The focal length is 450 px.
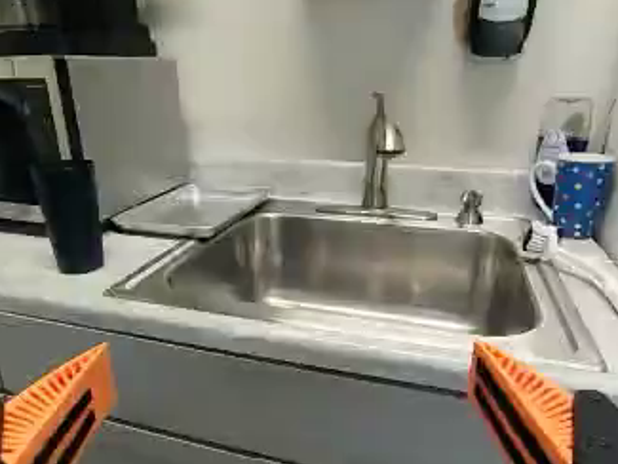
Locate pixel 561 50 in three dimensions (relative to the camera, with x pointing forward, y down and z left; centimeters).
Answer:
(90.0, -34.2, -47.7)

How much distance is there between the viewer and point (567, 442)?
124 millimetres

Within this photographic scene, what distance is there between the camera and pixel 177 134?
3.596 ft

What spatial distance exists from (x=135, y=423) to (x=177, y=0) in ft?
3.061

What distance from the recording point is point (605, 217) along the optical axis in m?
0.820

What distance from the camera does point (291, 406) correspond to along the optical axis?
56.0cm

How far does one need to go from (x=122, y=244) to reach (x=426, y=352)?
57.8 cm

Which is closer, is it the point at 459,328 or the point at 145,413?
the point at 145,413

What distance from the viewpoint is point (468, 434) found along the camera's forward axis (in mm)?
505

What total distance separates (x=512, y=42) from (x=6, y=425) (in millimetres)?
938

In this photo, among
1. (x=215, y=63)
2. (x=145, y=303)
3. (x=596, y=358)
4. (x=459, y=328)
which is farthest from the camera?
(x=215, y=63)

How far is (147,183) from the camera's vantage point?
3.271 feet

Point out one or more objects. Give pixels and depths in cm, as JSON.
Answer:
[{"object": "blue dotted mug", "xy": [582, 193], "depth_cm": 81.1}, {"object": "white-handled brush", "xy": [603, 290], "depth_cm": 62.7}, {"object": "microwave", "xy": [111, 124], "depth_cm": 86.3}, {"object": "steel sink", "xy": [326, 278], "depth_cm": 100.3}]

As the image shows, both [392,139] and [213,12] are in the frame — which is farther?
[213,12]

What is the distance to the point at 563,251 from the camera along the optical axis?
2.330 ft

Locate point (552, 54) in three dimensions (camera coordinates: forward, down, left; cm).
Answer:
(90.8, -33.8, -46.3)

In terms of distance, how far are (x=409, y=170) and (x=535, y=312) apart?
0.504 metres

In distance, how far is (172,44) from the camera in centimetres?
111.9
